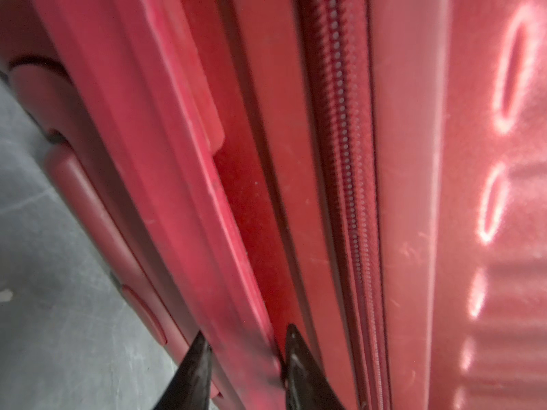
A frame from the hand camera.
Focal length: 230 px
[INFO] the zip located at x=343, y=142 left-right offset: 3cm to the right.
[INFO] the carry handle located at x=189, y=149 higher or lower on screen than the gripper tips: Higher.
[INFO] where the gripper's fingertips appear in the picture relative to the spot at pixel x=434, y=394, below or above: Above.
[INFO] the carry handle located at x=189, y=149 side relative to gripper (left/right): Left.
